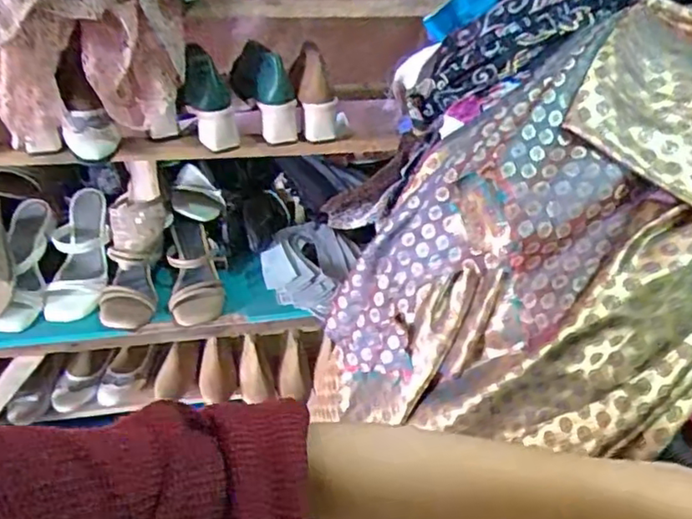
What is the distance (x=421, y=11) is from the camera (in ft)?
2.805

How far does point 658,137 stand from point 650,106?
0.154 feet

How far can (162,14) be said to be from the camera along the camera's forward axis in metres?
0.750

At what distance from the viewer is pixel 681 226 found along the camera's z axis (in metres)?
0.605

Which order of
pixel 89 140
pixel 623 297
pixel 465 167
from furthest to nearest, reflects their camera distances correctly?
pixel 89 140 → pixel 465 167 → pixel 623 297

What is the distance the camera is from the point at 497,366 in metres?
0.673

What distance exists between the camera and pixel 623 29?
2.248ft

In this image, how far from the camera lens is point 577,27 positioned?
71.0 centimetres

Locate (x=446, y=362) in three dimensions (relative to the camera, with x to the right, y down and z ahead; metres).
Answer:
(0.114, 0.117, 0.702)

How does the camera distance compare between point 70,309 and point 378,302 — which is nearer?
point 378,302

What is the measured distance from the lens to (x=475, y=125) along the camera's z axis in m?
0.706

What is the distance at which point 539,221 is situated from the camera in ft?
2.050

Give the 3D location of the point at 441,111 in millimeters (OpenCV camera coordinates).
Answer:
(116, -179, 752)

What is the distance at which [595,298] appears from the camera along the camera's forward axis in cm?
59.7

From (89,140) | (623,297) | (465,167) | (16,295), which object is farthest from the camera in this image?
(16,295)

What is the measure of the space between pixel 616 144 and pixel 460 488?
430mm

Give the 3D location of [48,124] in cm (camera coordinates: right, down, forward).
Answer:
(-37.1, -16.8, 77.2)

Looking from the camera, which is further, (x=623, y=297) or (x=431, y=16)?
(x=431, y=16)

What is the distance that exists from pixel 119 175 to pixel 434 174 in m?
0.562

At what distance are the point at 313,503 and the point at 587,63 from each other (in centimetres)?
54.3

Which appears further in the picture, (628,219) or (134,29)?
(134,29)

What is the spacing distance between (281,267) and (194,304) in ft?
0.497

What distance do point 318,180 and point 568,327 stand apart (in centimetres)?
59.8
